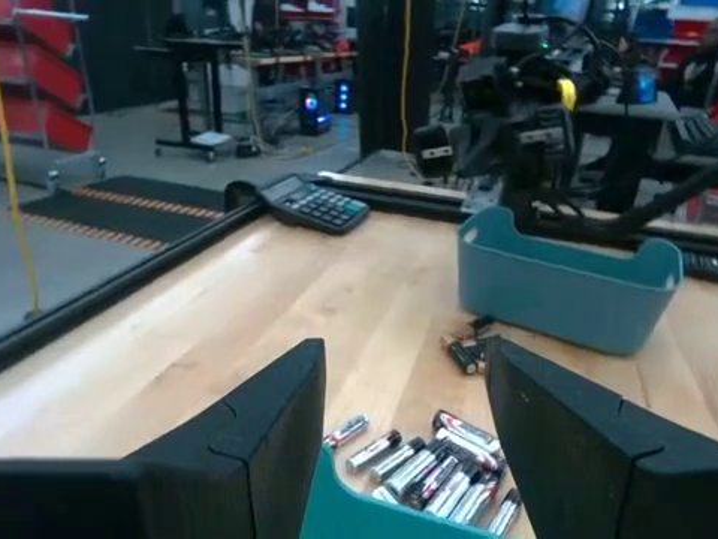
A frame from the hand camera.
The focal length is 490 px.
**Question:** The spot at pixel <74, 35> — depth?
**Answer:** approx. 363 cm

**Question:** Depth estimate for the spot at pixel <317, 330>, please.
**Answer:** approx. 46 cm

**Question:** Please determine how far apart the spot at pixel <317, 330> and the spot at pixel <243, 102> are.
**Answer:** approx. 459 cm

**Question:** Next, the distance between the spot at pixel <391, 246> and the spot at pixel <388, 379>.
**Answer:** approx. 28 cm

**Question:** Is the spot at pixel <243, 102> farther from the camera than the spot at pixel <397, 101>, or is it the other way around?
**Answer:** the spot at pixel <243, 102>

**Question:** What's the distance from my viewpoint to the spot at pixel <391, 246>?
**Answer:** approx. 65 cm

